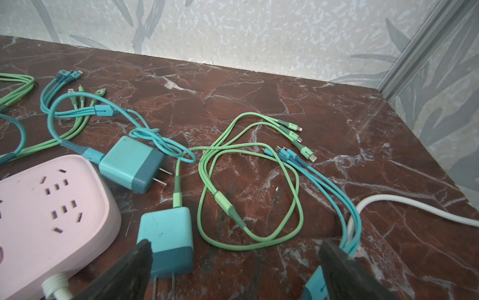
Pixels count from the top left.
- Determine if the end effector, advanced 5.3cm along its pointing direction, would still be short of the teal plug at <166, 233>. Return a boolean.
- False
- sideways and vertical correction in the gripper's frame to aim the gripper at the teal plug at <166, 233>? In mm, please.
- Go 52mm left and 28mm down.
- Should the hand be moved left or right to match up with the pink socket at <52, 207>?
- From what I can see, left.
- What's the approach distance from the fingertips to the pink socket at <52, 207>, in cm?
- 4.1cm forward.
